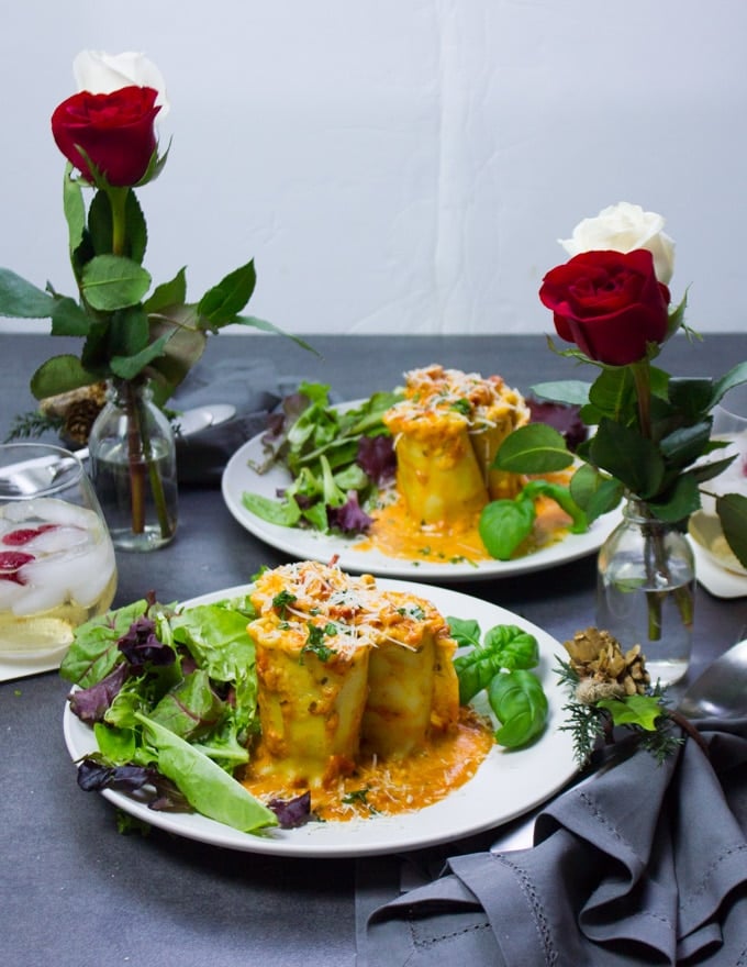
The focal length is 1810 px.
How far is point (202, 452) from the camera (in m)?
1.34
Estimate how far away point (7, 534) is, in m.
1.03
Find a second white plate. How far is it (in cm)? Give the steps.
Pixel: (376, 559)
Endpoints: (224, 500), (597, 549)
Apparent size = sqrt((597 - 224)**2 + (549 - 500)**2) = 376 px
Physical size ~ 25.1 cm
Distance = focal length * physical size / apparent size = 1810 * 25.1 / 376 = 120.8 cm
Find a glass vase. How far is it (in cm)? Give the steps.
Pixel: (647, 591)
Endpoints: (632, 497), (665, 684)
Apparent size = sqrt((665 - 632)**2 + (684 - 497)**2) = 190 px
Physical size ~ 10.8 cm
Distance = focal length * physical size / apparent size = 1810 * 10.8 / 190 = 102.9 cm
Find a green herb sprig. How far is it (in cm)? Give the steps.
Pixel: (502, 678)
Endpoints: (471, 619), (533, 740)
Apparent size = sqrt((533 - 471)**2 + (740 - 619)**2) = 136 px
Physical size ~ 7.5 cm
Distance = focal length * physical size / apparent size = 1810 * 7.5 / 136 = 99.8 cm
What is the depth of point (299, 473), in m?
1.32
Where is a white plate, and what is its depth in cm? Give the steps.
Pixel: (420, 826)
Endpoints: (116, 804), (569, 738)
Apparent size = sqrt((569 - 116)**2 + (804 - 738)**2) = 458 px
Physical size ~ 22.7 cm
Distance = focal length * physical size / apparent size = 1810 * 22.7 / 458 = 89.7 cm
